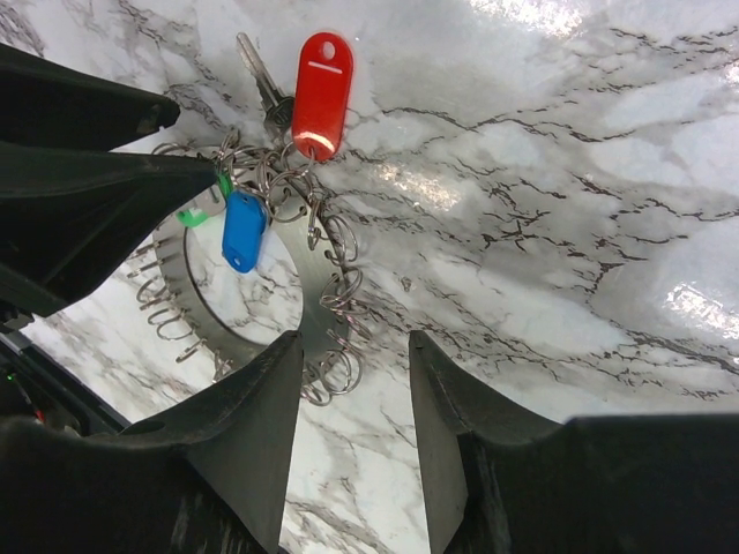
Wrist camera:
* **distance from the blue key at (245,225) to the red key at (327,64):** 3.4 inches
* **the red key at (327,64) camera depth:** 6.8 inches
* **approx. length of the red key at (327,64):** 1.9 inches
